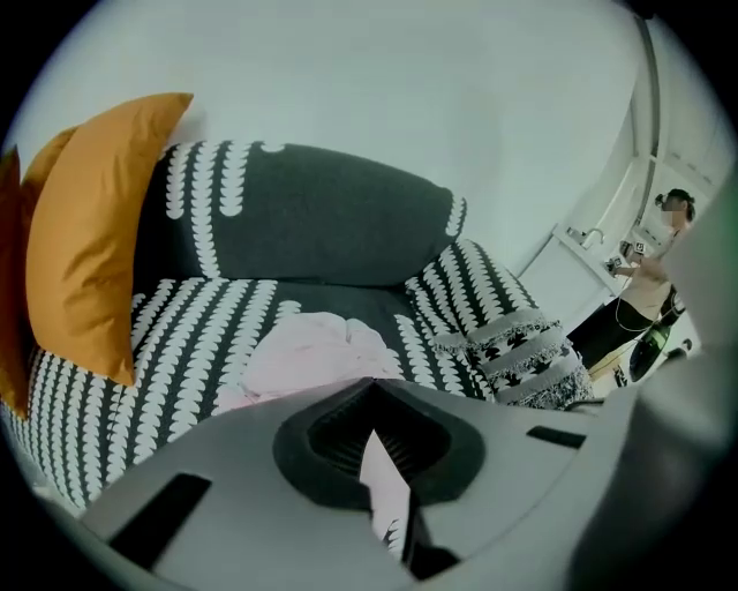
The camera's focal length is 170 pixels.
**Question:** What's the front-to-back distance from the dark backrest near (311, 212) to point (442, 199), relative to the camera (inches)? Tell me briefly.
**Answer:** 3 inches.

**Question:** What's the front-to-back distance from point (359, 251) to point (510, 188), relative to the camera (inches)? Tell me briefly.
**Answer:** 3 inches.

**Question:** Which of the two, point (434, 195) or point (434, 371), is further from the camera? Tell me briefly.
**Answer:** Point (434, 195) is the farther one.

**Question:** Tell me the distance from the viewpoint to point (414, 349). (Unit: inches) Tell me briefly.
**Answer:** That's 14 inches.

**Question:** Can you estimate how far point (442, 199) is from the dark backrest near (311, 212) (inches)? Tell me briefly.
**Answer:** approx 13 inches

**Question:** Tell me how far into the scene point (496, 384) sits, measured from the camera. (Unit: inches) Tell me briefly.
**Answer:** I'd say 12 inches.

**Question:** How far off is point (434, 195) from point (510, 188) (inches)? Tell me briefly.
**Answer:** 15 inches or so.

